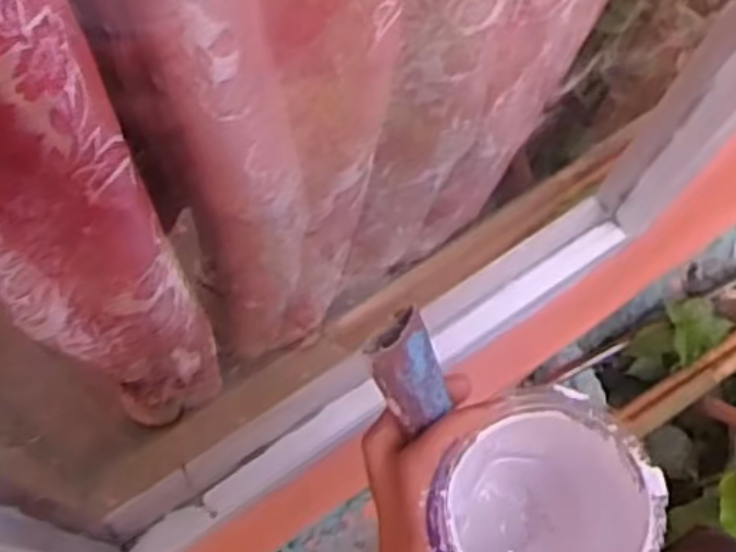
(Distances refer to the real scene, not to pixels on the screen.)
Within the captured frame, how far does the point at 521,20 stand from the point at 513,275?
1.306 feet

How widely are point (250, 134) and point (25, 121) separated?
107mm

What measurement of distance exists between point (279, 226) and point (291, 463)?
0.43 meters

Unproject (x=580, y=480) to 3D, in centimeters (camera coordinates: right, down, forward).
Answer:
(10.6, 10.2, 45.0)

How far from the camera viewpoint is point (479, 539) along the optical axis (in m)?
0.44

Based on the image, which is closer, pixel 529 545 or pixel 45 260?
pixel 45 260

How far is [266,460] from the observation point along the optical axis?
2.665 feet

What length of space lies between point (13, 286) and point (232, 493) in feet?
1.59

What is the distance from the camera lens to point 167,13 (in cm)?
30.7

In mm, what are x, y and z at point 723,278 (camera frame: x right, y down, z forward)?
(658, 4, 1695)

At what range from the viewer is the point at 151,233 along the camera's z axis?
1.258 feet

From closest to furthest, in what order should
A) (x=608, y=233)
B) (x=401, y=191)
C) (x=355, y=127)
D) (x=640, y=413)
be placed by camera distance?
(x=355, y=127), (x=401, y=191), (x=608, y=233), (x=640, y=413)

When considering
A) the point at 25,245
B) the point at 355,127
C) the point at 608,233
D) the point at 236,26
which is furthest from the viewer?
the point at 608,233

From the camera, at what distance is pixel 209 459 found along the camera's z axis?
0.79 meters

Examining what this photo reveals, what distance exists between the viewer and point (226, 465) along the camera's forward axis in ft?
2.62

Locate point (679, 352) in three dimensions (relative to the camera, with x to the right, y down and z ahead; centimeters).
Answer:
(50.7, 12.6, 148.7)

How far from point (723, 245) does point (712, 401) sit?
316mm

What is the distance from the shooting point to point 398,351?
35.7 cm

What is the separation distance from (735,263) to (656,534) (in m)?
1.47

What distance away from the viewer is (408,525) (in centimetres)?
36.7

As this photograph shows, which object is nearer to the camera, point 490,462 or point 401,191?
point 490,462

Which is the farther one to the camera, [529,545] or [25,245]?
[529,545]

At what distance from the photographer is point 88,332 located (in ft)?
1.37
